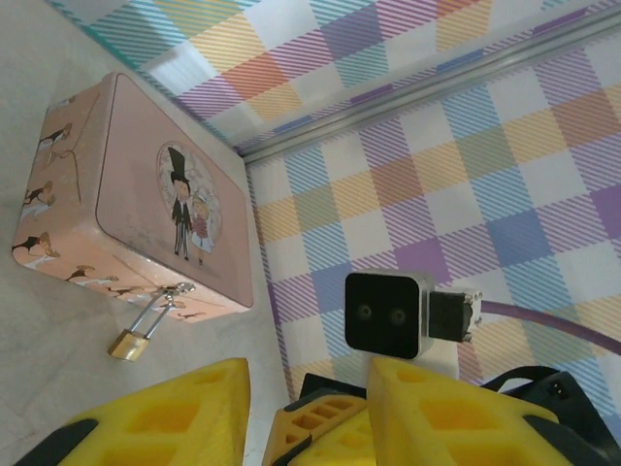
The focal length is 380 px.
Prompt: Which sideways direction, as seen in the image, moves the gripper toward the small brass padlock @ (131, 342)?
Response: left

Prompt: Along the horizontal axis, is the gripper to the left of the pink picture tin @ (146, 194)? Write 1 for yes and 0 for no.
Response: 0

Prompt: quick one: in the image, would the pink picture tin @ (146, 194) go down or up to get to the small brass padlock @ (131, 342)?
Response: down

